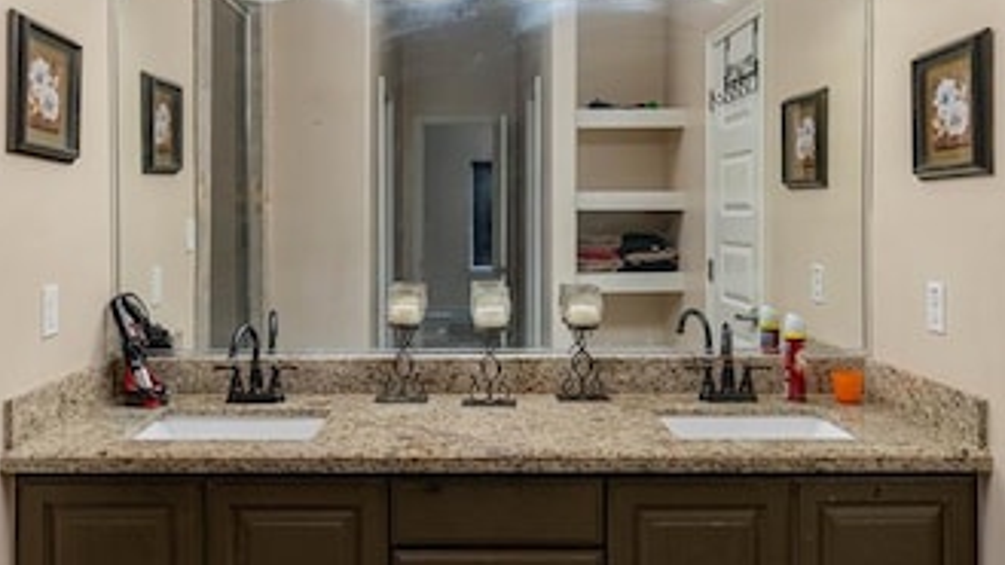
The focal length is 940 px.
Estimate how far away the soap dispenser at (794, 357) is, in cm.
266.8
